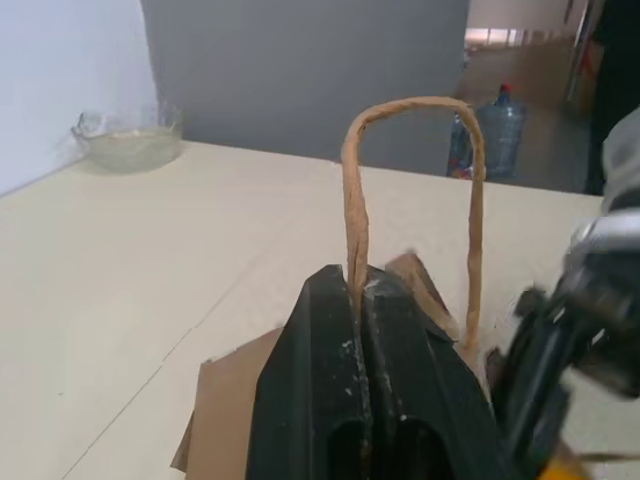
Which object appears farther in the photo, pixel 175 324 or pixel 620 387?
pixel 175 324

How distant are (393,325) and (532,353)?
0.09 metres

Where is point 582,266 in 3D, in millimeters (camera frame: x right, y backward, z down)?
(79, -138, 8)

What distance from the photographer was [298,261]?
1.529 ft

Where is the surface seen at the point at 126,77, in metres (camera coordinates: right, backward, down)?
(-0.315, -0.736, -0.266)

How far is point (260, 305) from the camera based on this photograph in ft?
1.34

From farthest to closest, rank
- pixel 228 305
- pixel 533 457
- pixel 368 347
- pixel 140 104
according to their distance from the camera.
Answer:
pixel 140 104
pixel 228 305
pixel 533 457
pixel 368 347

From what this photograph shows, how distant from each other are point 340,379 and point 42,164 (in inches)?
28.55

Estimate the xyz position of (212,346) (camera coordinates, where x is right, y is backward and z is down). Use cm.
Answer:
(-8.6, -36.8, 8.6)

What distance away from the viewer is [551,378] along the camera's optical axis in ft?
0.43

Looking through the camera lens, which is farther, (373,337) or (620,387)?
(620,387)

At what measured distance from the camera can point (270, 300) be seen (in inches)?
16.30

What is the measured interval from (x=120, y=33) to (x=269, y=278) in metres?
0.52

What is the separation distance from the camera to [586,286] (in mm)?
135

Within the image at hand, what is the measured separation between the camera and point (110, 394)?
327mm

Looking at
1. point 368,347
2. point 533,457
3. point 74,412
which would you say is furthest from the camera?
point 74,412

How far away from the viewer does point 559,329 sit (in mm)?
136

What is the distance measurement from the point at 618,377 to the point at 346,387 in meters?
0.12

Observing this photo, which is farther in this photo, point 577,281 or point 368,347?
point 577,281

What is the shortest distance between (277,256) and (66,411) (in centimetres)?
23.1

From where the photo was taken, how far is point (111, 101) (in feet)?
2.37

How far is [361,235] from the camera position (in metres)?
0.09

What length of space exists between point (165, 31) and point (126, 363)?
1.938 feet
